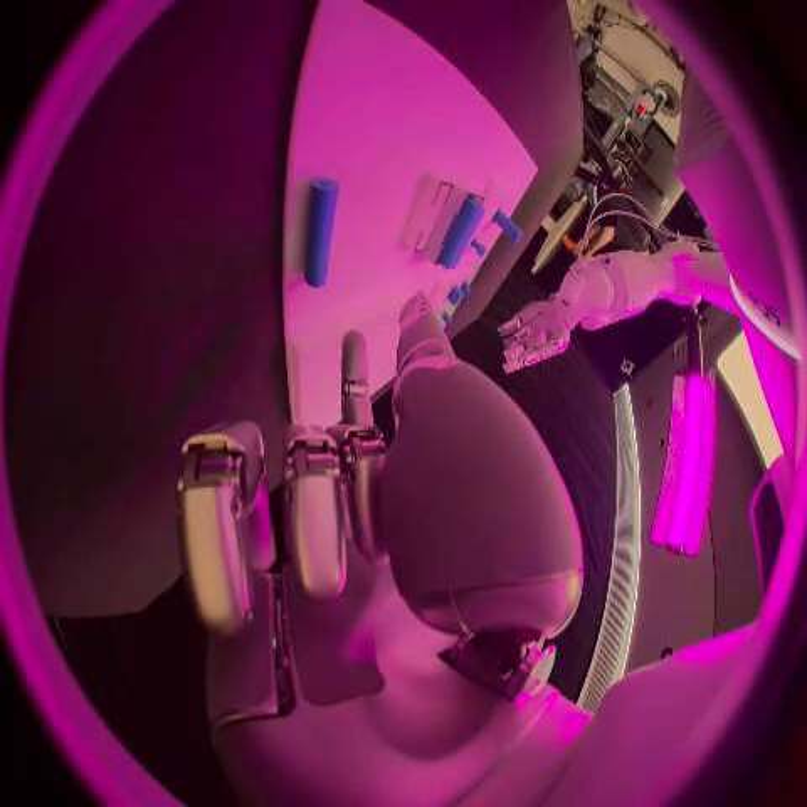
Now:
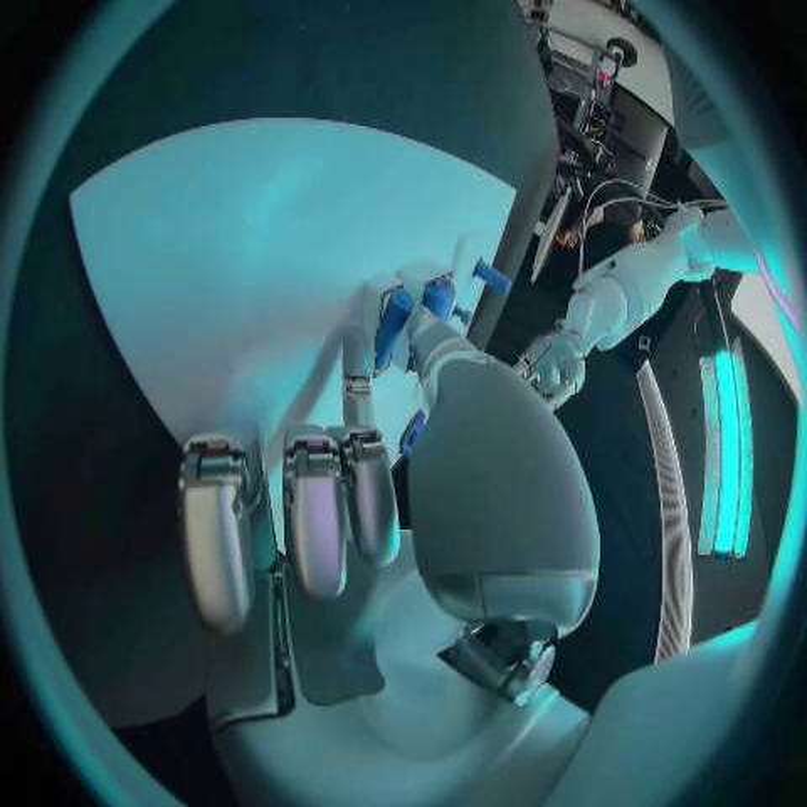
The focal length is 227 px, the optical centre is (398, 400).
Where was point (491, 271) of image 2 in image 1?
[508, 222]
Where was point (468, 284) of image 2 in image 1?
[487, 226]
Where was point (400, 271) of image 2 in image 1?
[449, 178]
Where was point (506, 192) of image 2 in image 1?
[528, 165]
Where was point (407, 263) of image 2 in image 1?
[454, 175]
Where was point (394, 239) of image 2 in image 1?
[452, 152]
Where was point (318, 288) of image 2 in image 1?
[404, 154]
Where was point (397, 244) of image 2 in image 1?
[452, 157]
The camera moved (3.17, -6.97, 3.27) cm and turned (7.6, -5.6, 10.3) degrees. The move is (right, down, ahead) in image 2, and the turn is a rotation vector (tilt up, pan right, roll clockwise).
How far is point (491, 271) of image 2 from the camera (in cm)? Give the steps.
Match in image 1: (508, 222)
Lens distortion: too large to triangulate
Depth by eye: about 22.5 cm
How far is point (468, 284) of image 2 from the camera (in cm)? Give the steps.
Match in image 1: (487, 226)
Lens distortion: too large to triangulate
Depth by eye: about 25.0 cm
